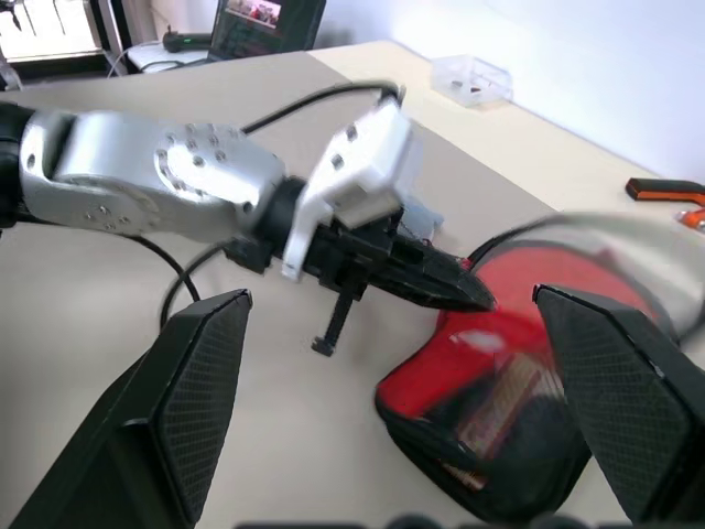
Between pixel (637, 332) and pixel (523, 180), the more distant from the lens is pixel (523, 180).
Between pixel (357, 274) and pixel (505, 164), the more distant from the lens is pixel (505, 164).
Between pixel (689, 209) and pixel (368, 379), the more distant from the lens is pixel (689, 209).
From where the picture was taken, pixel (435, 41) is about 818 millimetres away.
